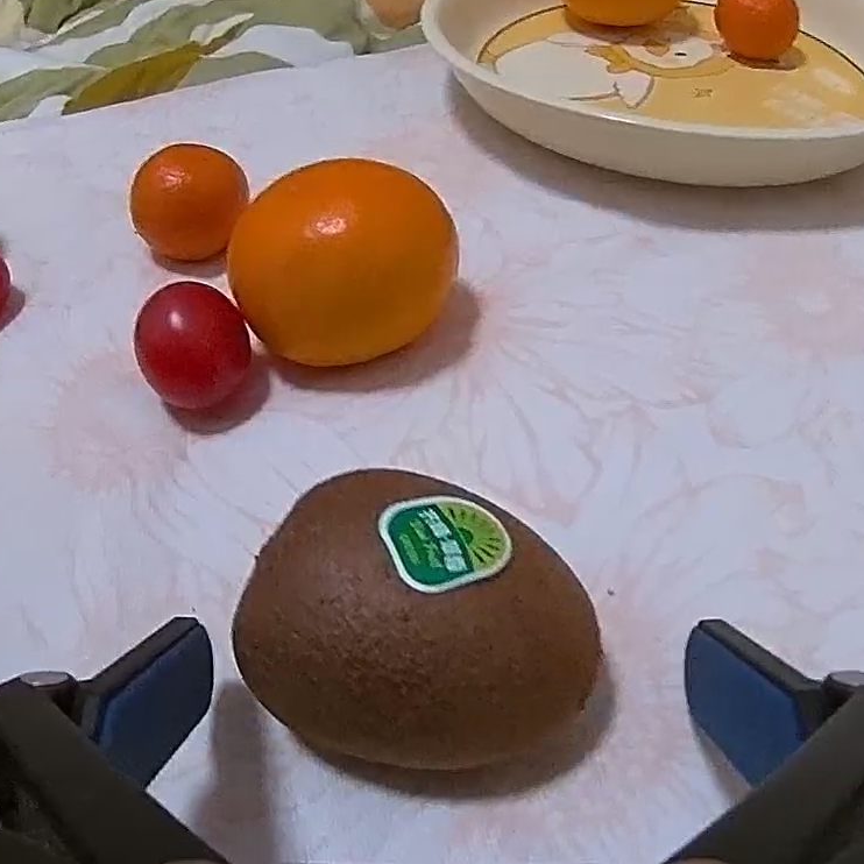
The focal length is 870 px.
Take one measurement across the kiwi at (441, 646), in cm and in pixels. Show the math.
True size ~ 5.6 cm
Edge pixels: (258, 554), (580, 716)
Size in pixels = sqrt((580 - 258)**2 + (716 - 554)**2) = 360 px
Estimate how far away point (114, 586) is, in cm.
18.3
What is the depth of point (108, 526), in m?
0.195
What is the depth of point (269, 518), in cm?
19.4
